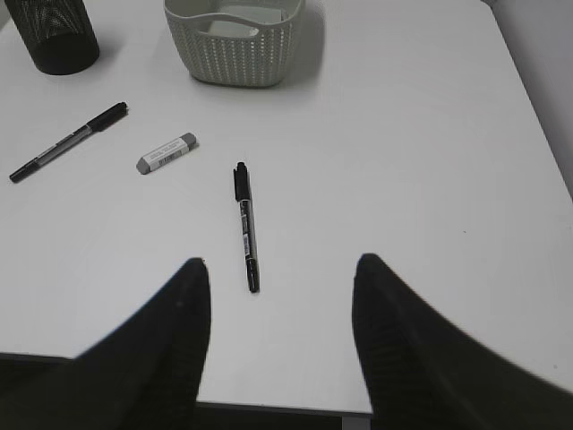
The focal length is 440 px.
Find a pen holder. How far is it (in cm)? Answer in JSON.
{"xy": [55, 27], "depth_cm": 48.9}
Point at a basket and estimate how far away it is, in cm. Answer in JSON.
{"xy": [231, 42], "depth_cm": 46.5}
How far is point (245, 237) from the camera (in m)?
0.387
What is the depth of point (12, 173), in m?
0.435
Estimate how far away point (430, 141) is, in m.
0.479
